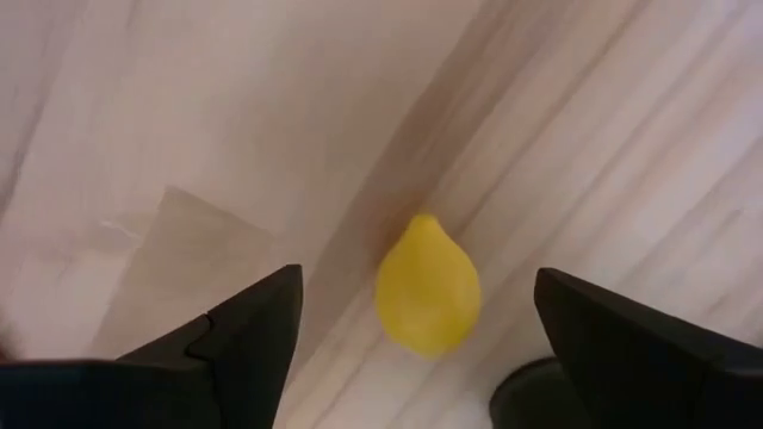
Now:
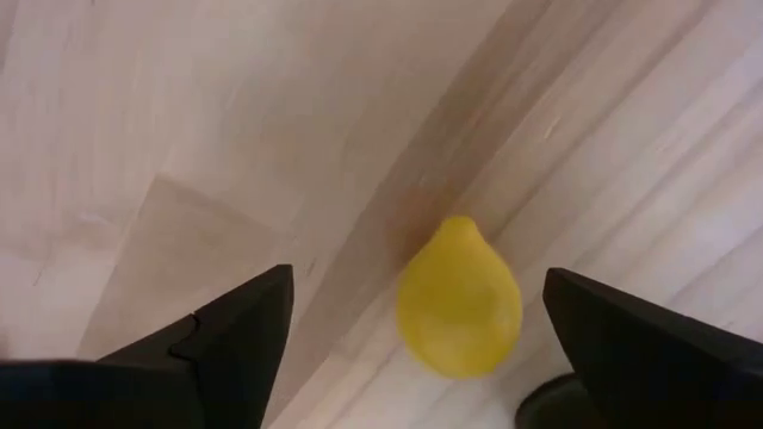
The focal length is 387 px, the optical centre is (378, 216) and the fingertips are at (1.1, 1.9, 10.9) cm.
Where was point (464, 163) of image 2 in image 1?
[428, 171]
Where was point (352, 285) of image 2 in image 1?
[336, 282]
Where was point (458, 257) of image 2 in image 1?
[426, 251]
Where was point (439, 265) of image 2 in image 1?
[410, 259]
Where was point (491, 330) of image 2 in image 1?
[458, 311]
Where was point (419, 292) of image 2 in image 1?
[393, 280]
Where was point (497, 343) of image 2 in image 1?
[463, 322]
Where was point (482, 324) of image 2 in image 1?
[450, 306]
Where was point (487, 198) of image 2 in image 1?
[449, 200]
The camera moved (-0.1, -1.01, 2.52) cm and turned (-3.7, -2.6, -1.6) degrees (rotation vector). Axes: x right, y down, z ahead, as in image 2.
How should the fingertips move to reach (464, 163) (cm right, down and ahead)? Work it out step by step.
Match in image 1: (428, 171)
Lens distortion: small
Corrected for the turn = (428, 171) rotated by (3.7, 2.6, 1.6) degrees = (448, 147)
Shift in x = 448 - 464 = -16 px
Pixels from centre = 448 - 378 = 70 px
Depth = (focal length × move right - pixels from centre × move ahead) / shift = (387 × (-0.1) - 70 × 2.52) / (-16) = (-38.7 - 176.4) / (-16) = -215.1 / (-16) = 13.4 cm
Right of the camera = (x - centre x) × depth / focal length = (464 - 378) × 13.4 / 387 = 3.0 cm
Down from the camera = (y - centre y) × depth / focal length = (163 - 216) × 13.4 / 387 = -1.8 cm
Offset = (right, down, depth) - fingertips = (3.0, -1.8, 13.4) - (1.1, 1.9, 10.9) = (1.9, -3.7, 2.5) cm
Would the fingertips close on that exact spot? no
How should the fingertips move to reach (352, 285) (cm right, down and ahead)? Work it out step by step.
Match in image 1: (336, 282)
Lens distortion: small
Corrected for the turn = (336, 282) rotated by (3.7, 2.6, 1.6) degrees = (353, 255)
Shift in y = 255 - 285 = -30 px
Pixels from centre = 255 - 216 = 39 px
Depth = (focal length × move down - pixels from centre × move ahead) / shift = (387 × (-1.01) - 39 × 2.52) / (-30) = (-390.87 - 98.28) / (-30) = -489.15 / (-30) = 16.3 cm
Right of the camera = (x - centre x) × depth / focal length = (352 - 378) × 16.3 / 387 = -1.1 cm
Down from the camera = (y - centre y) × depth / focal length = (285 - 216) × 16.3 / 387 = 2.9 cm
Offset = (right, down, depth) - fingertips = (-1.1, 2.9, 16.3) - (1.1, 1.9, 10.9) = (-2.2, 1.0, 5.4) cm
Would the fingertips close on that exact spot? no
